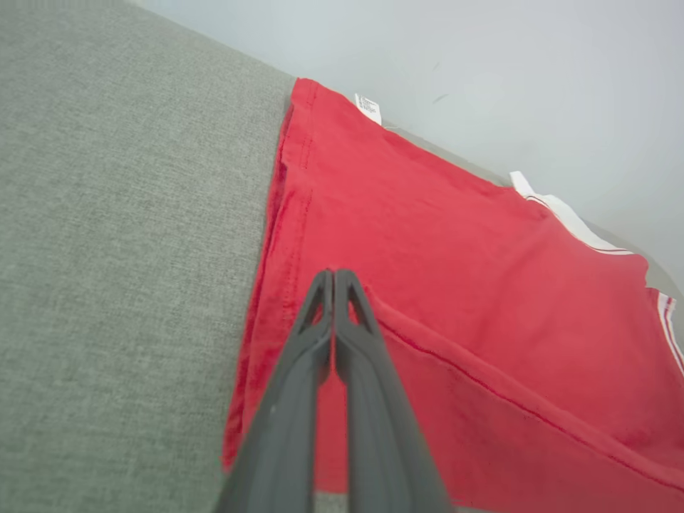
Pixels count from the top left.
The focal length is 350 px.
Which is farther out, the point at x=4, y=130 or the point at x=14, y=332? The point at x=4, y=130
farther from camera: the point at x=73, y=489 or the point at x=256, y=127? The point at x=256, y=127
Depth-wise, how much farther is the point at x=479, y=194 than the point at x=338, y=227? 5.0 in
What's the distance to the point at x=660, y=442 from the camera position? 9.5 in
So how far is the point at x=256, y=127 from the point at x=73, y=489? 8.1 in
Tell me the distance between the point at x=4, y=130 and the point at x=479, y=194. 13.4 in
